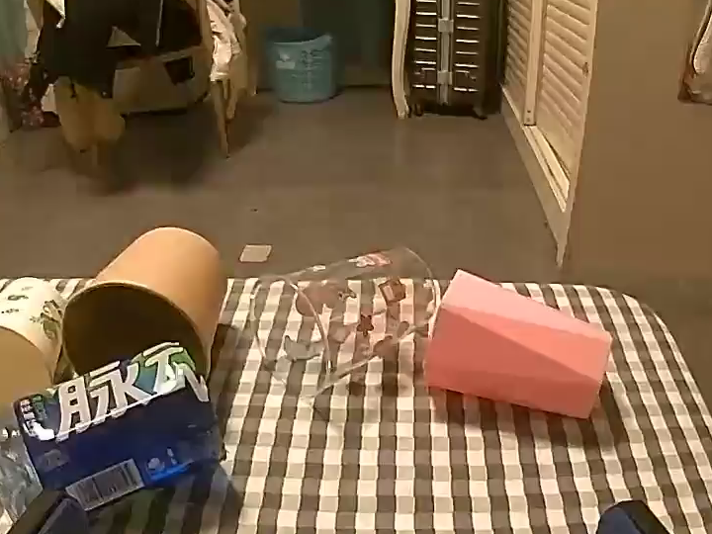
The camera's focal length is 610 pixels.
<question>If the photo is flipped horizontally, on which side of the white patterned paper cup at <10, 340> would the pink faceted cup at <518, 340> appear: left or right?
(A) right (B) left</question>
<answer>B</answer>
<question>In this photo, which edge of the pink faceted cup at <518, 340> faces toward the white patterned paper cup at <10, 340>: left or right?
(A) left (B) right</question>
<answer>A</answer>
